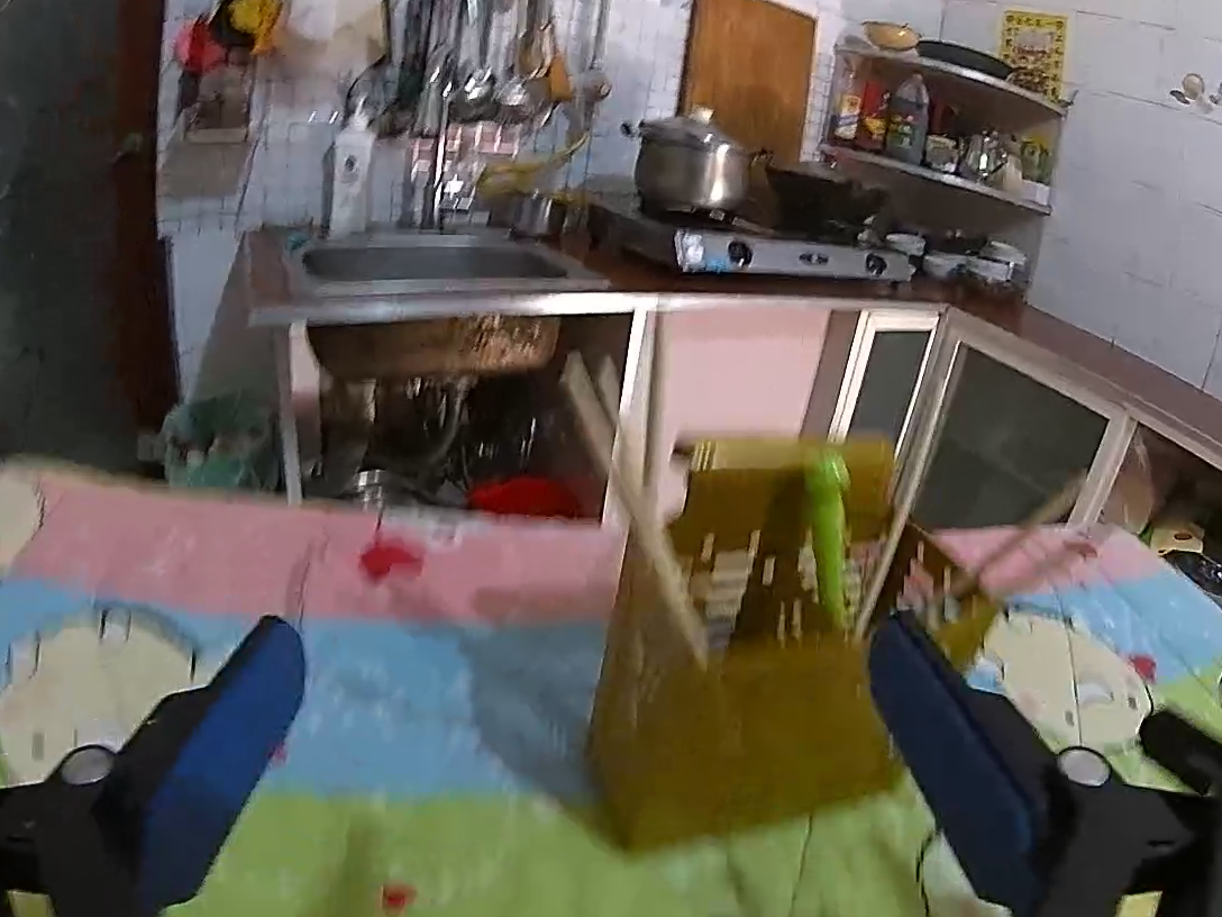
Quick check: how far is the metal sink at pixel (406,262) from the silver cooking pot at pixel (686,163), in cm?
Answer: ~57.5 cm.
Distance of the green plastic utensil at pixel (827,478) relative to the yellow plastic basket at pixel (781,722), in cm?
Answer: ~10.0 cm.
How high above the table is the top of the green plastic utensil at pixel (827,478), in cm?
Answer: ~15.2 cm.
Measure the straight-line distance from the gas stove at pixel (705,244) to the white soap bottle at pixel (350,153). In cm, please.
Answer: ~72.8 cm.
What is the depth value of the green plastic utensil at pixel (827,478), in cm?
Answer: ~27.4 cm.
